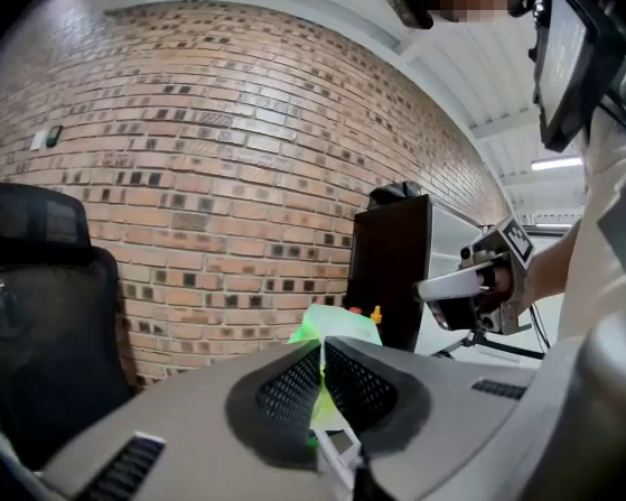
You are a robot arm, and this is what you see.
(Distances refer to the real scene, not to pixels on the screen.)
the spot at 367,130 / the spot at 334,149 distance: 0.245 m
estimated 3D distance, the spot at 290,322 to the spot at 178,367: 0.461 m
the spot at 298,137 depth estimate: 0.573 m
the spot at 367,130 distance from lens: 0.692 m
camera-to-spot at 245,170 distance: 0.516 m
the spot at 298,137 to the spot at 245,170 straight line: 0.240 m
